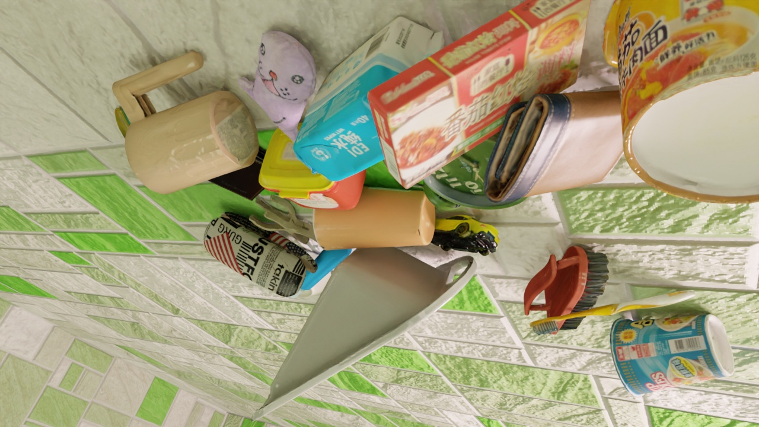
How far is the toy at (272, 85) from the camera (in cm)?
48.4
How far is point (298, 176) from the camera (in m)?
0.518
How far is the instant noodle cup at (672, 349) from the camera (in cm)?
65.5
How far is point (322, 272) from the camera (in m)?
0.809
